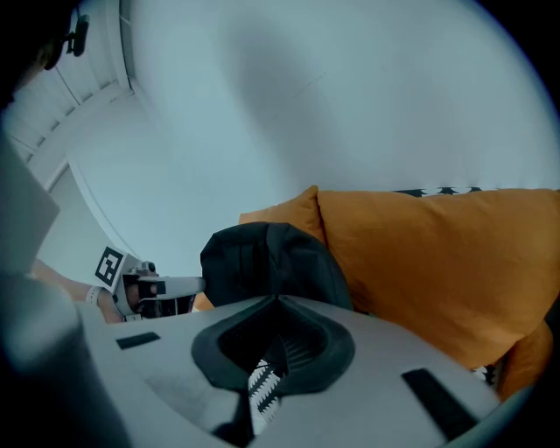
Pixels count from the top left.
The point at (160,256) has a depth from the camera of 950mm.
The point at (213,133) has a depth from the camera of 513mm.
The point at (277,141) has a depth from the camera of 366mm.
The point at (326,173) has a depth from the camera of 342mm.
